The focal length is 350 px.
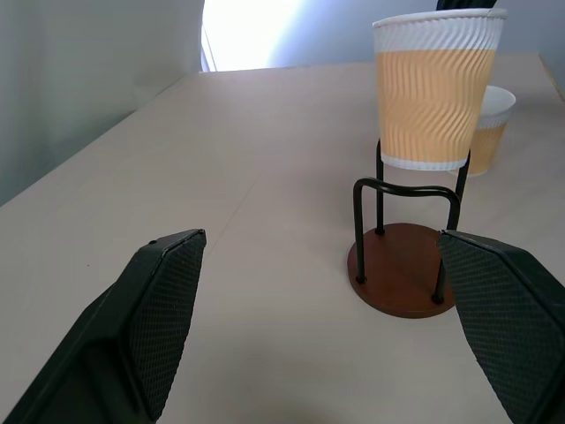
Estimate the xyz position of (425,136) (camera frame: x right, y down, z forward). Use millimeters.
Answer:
(91, -50, 219)

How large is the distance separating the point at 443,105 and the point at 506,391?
175 mm

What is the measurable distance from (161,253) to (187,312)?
0.068 feet

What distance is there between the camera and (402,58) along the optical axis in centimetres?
20.0

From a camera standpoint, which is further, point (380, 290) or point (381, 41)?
point (380, 290)

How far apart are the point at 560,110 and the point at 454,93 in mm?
377

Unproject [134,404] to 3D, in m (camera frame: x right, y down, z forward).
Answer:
(-0.028, 0.035, 0.065)

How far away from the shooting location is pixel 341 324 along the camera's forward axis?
0.278 meters

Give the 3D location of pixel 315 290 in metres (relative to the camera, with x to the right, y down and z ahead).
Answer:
(0.030, 0.066, 0.306)

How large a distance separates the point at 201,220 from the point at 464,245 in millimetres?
350

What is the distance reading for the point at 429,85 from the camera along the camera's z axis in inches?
7.88

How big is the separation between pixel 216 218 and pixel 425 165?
0.823 ft

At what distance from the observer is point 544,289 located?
0.065 metres

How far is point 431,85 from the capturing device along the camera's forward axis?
200 mm

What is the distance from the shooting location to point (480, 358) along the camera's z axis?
0.082 metres

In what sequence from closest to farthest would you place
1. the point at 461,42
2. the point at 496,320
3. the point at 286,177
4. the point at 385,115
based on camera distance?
1. the point at 496,320
2. the point at 461,42
3. the point at 385,115
4. the point at 286,177

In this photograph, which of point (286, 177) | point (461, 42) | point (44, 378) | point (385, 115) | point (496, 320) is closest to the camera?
point (44, 378)

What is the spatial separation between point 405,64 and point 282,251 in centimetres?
20.5

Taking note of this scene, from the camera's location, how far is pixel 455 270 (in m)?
0.095

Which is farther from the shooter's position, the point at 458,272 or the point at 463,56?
the point at 463,56

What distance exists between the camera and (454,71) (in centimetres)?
19.3

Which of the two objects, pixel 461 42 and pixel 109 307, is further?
pixel 461 42

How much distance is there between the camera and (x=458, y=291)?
0.306 ft
